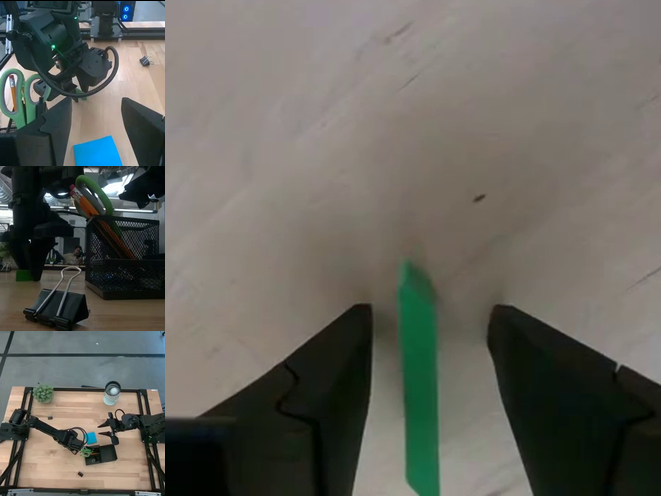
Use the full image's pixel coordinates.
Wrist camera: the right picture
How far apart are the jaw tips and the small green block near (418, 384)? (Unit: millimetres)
roughly 14 millimetres
